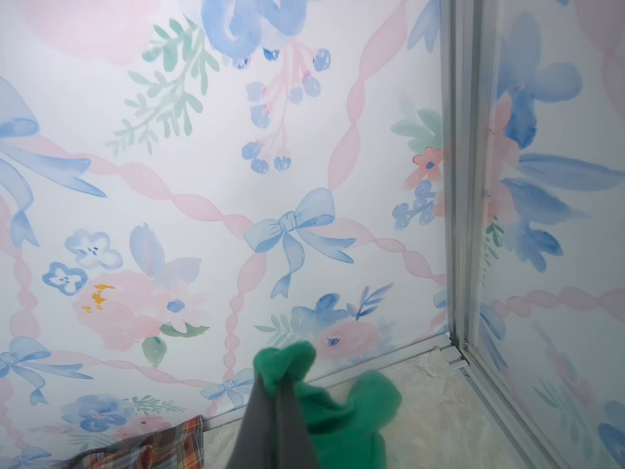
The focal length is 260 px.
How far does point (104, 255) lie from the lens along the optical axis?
0.347m

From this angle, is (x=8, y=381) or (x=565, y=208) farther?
(x=8, y=381)

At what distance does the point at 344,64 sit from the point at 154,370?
598 millimetres

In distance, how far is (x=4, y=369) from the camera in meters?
0.407

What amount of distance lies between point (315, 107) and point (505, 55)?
0.655ft

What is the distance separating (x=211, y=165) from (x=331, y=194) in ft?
0.560

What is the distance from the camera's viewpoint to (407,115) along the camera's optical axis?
356 millimetres

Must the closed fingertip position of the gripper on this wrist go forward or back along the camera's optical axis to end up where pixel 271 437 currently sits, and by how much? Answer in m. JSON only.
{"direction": "back", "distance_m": 0.027}

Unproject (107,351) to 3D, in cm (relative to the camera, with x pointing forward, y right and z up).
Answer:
(44.3, -38.7, -20.7)

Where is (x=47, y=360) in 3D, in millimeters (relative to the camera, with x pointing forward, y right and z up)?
(419, -491, -220)

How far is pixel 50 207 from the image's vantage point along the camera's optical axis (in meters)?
0.297

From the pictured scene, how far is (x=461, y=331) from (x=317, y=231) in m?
0.396

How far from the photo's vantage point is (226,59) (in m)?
0.274

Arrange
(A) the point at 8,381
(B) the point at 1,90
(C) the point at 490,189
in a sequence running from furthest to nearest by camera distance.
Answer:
(A) the point at 8,381 > (C) the point at 490,189 > (B) the point at 1,90

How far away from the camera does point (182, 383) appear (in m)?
0.537

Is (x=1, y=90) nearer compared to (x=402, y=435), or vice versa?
(x=1, y=90)

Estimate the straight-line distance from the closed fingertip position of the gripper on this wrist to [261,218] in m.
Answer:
0.301

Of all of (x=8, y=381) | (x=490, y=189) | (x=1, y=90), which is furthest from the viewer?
(x=8, y=381)

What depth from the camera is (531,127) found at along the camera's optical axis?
0.311 metres

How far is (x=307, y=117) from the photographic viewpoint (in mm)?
325

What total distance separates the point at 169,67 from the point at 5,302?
1.421 ft

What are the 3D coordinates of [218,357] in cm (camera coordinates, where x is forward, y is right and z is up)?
(51.8, -19.6, -23.6)

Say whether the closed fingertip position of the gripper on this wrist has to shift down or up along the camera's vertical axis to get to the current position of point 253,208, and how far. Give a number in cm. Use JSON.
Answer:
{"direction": "up", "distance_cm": 8.5}

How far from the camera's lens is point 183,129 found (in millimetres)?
295

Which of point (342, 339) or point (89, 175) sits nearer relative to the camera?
point (89, 175)

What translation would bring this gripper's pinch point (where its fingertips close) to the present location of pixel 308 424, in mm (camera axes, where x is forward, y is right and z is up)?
(32, 13, -34)

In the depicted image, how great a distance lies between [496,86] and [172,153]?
385 mm
